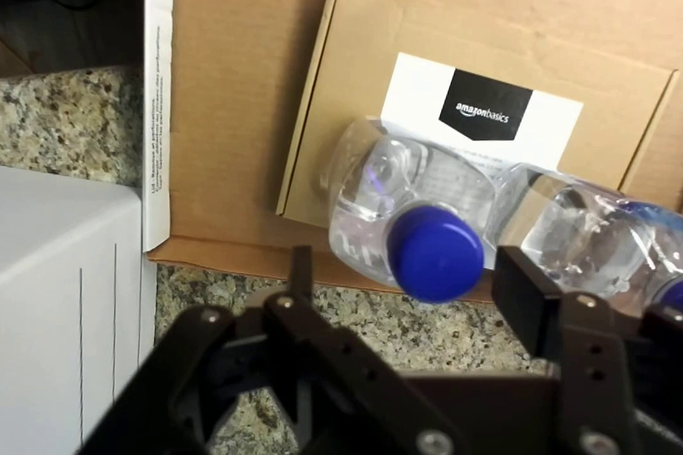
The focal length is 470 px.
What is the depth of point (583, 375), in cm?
8.8
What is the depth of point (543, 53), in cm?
29.8
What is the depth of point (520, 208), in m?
0.273
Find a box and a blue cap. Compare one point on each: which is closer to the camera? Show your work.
Box: pixel (242, 49), depth: about 32.3 cm
Blue cap: pixel (434, 243), depth: about 14.3 cm
Comparison: 14.3 < 32.3
Closer to the camera: blue cap
